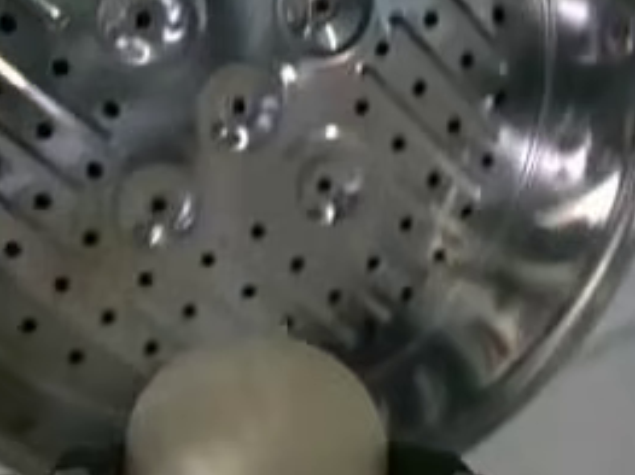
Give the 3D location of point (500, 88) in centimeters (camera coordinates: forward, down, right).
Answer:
(36.3, -6.5, 7.9)

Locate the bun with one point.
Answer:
(254, 432)

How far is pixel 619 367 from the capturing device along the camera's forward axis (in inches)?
23.60

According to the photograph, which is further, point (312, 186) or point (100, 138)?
point (312, 186)

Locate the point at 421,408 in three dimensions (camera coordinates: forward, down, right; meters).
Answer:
(0.340, 0.073, 0.043)

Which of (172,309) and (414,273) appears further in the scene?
(414,273)

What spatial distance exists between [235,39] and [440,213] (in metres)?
0.12

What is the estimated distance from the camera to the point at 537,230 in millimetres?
362

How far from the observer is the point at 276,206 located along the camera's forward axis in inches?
13.50

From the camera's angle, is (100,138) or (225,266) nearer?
(100,138)

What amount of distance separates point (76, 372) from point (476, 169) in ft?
0.66

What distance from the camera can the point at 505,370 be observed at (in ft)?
1.07

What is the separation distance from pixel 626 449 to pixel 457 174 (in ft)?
0.86

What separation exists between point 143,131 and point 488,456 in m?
0.35

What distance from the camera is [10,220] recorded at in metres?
0.31

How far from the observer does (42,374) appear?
32.7cm

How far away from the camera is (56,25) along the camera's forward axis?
0.29 meters

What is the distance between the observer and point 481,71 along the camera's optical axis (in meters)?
0.36
